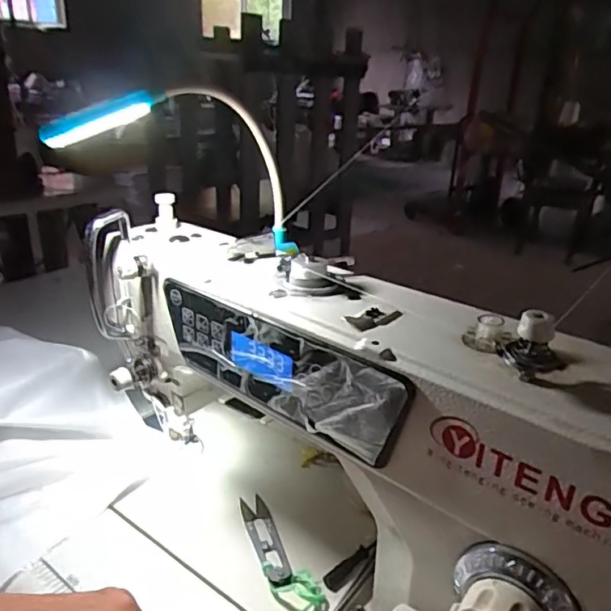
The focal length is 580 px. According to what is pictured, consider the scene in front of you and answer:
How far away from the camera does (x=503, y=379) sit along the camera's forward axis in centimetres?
29.3

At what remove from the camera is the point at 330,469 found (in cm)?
56.1

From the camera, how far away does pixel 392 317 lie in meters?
0.353

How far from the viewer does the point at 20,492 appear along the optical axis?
509mm

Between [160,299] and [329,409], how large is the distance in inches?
6.98

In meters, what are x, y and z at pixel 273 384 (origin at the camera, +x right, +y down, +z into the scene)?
(-0.021, 0.051, 0.378)

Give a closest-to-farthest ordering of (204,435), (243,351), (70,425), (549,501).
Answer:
(549,501) → (243,351) → (70,425) → (204,435)

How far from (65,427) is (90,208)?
1.621 m

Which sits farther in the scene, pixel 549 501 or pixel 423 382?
pixel 423 382

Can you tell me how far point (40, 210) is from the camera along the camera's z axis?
5.999 feet

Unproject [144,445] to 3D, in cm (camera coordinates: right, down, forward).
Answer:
(-16.0, 13.9, 57.7)

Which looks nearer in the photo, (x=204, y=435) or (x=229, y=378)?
(x=229, y=378)

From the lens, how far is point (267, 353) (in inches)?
14.85

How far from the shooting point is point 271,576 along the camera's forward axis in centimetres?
43.5

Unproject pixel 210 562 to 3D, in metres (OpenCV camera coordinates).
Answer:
(-0.074, 0.199, 0.451)

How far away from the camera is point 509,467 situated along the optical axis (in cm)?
27.9

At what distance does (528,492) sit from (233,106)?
0.336 meters

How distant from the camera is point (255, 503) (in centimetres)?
51.9

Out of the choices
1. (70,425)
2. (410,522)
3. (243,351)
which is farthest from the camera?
(70,425)

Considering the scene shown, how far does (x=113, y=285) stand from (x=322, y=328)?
0.222 meters

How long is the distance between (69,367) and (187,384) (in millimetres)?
163

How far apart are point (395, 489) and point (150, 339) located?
0.242m

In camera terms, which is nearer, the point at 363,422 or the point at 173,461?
the point at 363,422
